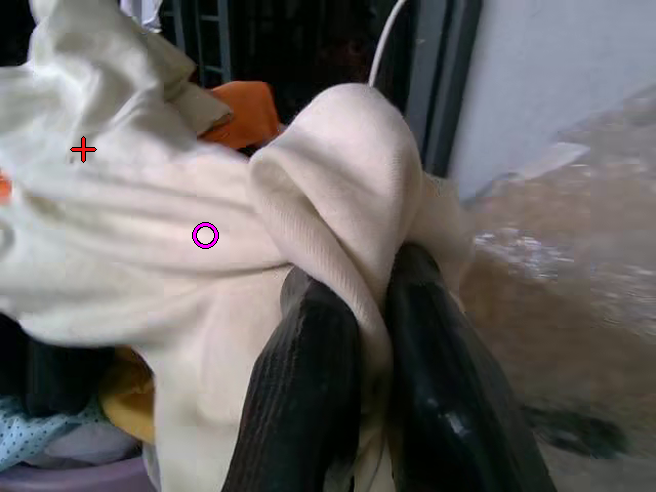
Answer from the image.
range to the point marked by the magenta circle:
12 centimeters
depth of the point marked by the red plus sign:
16 centimeters
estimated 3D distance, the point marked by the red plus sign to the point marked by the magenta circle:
8 centimeters
